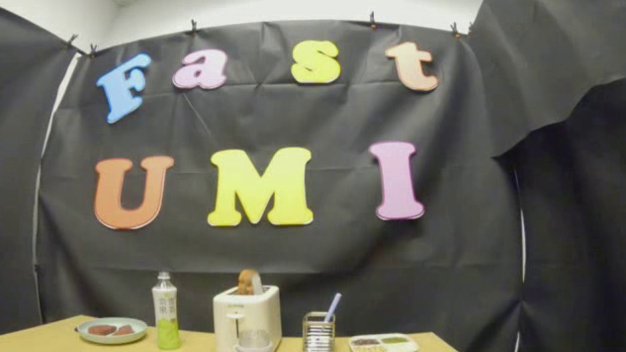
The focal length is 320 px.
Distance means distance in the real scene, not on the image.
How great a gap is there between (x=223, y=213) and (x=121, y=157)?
49.1 centimetres

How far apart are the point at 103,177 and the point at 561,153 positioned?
150.2 centimetres

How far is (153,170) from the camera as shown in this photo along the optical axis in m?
1.009

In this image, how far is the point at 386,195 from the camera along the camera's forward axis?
0.961 meters

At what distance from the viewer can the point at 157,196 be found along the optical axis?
3.204ft

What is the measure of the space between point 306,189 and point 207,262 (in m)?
0.401

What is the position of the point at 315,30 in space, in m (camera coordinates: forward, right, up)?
(1.189, 0.021, 0.703)

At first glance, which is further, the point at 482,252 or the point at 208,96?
the point at 208,96

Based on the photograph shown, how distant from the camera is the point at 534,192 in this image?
81.6 centimetres

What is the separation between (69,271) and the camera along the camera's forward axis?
2.865 feet

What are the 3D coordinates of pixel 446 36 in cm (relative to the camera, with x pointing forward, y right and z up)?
(116.5, 57.1, 72.9)

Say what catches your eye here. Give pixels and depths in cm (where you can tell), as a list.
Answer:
- shallow dish (384, 346): 61.7 cm
- straw (333, 306)
- white toaster (246, 319): 58.7 cm

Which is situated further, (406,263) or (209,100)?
(209,100)

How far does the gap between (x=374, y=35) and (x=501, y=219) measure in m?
0.943

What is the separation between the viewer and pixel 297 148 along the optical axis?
1.029 metres

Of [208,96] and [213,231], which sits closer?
[213,231]

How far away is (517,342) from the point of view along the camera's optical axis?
29.73 inches

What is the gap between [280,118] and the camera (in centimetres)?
106.1
